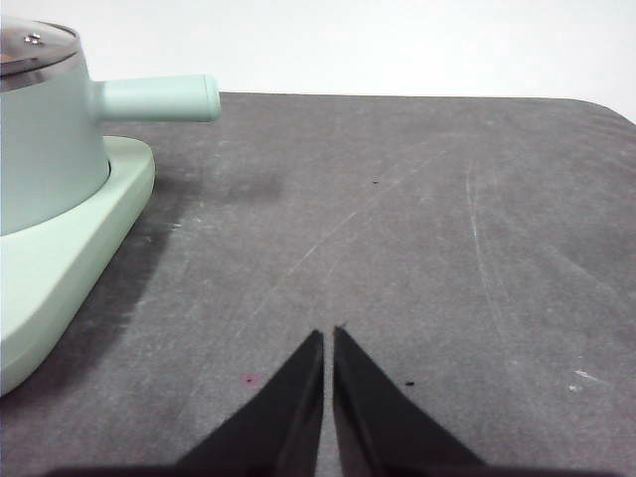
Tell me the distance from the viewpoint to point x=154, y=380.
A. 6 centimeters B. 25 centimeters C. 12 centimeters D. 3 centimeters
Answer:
B
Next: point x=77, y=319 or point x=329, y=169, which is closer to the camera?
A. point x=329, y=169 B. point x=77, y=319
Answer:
B
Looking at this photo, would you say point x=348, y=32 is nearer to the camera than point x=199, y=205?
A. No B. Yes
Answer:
A
